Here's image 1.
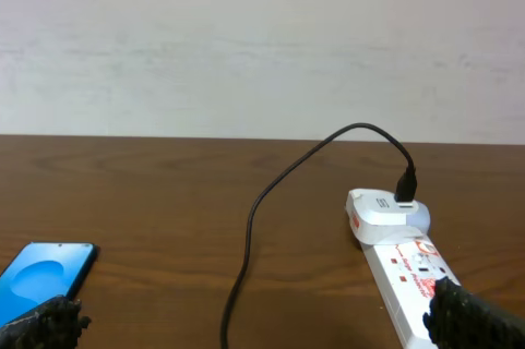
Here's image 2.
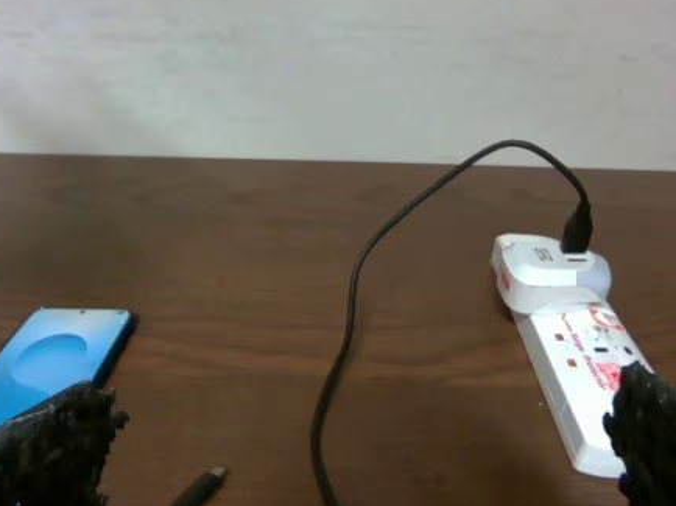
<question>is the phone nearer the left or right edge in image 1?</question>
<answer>left</answer>
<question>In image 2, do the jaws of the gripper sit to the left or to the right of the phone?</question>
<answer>right</answer>
